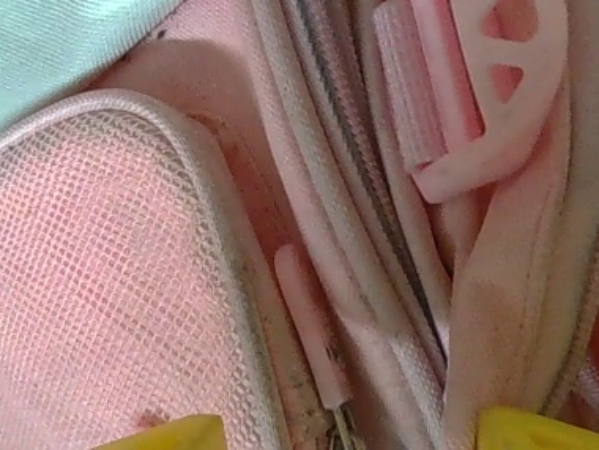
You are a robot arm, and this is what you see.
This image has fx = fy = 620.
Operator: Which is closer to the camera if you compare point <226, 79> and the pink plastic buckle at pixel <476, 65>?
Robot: The pink plastic buckle at pixel <476, 65>.
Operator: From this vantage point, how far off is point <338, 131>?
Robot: 10.0 cm.
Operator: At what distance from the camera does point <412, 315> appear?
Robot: 10.1 cm.
